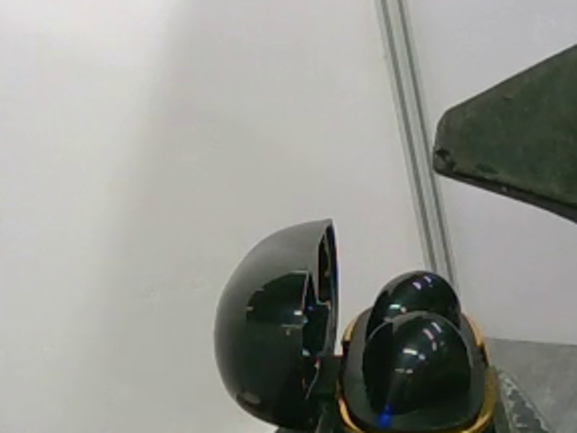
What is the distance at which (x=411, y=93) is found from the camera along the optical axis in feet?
3.364

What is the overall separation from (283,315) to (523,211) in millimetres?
877

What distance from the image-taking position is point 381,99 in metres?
1.020

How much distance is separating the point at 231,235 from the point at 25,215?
8.43 inches

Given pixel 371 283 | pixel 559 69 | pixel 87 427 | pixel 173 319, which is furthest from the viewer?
pixel 371 283

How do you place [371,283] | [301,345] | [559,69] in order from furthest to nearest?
[371,283] > [559,69] > [301,345]

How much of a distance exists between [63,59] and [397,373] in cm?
69.3

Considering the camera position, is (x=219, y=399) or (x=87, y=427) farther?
(x=219, y=399)

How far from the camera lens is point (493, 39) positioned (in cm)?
92.4

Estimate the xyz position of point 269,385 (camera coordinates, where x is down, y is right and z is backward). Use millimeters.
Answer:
(26, -3, -119)

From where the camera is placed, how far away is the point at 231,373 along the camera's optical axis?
12.4 cm

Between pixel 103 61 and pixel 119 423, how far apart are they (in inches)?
13.41

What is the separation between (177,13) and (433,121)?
0.358 m

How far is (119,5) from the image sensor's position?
79.3 cm

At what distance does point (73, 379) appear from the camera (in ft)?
2.462

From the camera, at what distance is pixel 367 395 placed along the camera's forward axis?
11.9 cm

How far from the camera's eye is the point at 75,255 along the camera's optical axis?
2.488ft

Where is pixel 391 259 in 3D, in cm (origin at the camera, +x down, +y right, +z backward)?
(5.6, 13.5, -102.3)

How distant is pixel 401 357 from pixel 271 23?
82.6cm

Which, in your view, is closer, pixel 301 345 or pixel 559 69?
pixel 301 345

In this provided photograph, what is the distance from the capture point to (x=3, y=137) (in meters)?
0.722

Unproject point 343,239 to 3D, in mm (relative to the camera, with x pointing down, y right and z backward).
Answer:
(29, 68, -971)

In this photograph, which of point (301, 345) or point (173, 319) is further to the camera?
point (173, 319)
